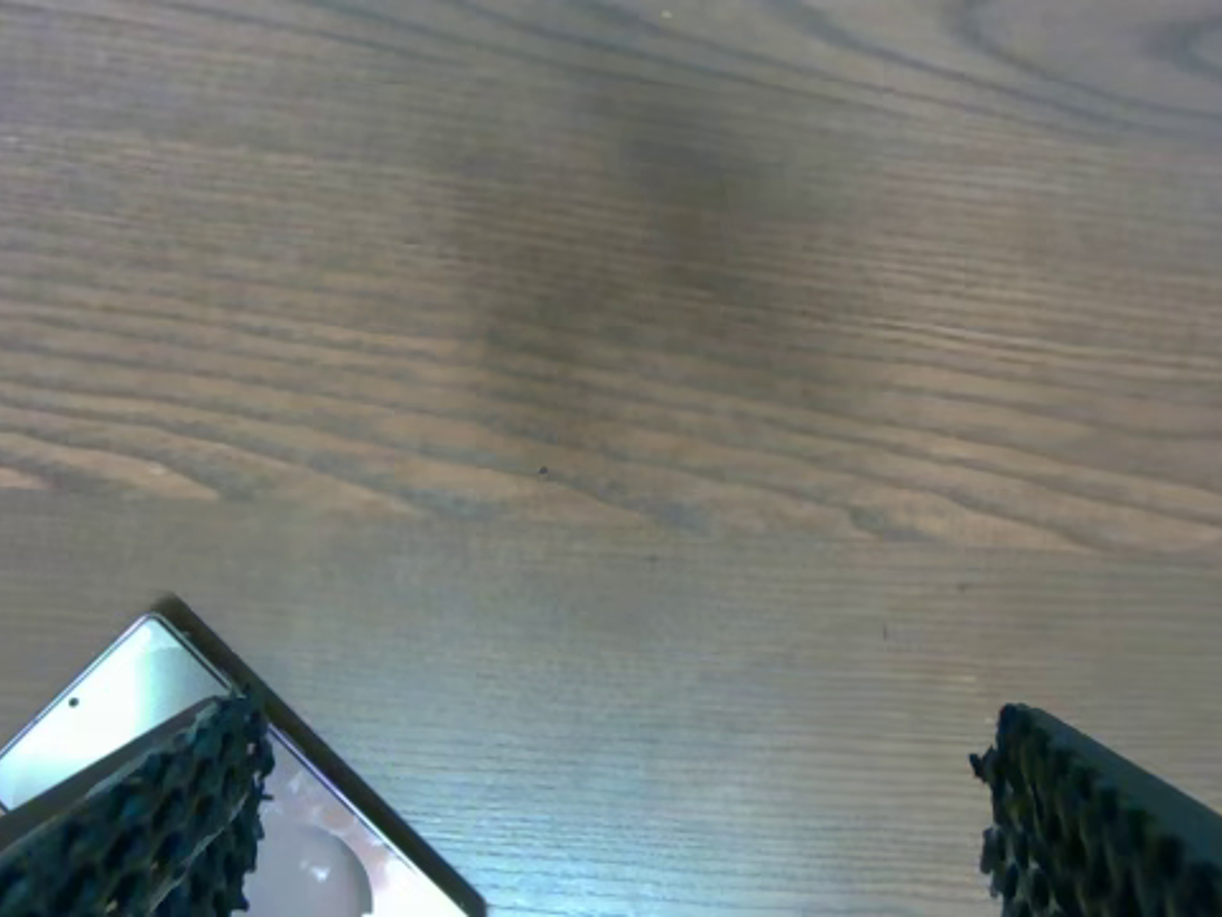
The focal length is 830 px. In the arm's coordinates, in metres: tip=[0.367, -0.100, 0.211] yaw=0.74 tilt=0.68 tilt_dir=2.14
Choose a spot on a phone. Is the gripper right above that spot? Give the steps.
Phone: at (347, 864)
Where the gripper would land: (560, 672)
Error right in the image ≈ -0.070 m
Error up in the image ≈ -0.063 m
Image right, in the arm's axes = (cos(yaw), sin(yaw)) = (cos(0.74), sin(0.74)) = (0.738, 0.674)
Image up, in the arm's axes = (-sin(yaw), cos(yaw)) = (-0.674, 0.738)
Move = error right × image right + error up × image up = -0.070 × (0.738, 0.674) + (-0.063) × (-0.674, 0.738) = (-0.009, -0.094) m
Goal = tip + move = (0.367, -0.100) + (-0.009, -0.094) = (0.358, -0.194) m
Length of the move = √((-0.009)² + (-0.094)²) = 0.094 m
Lined up (within 0.02 m)? 0.094 ≥ 0.02, so no
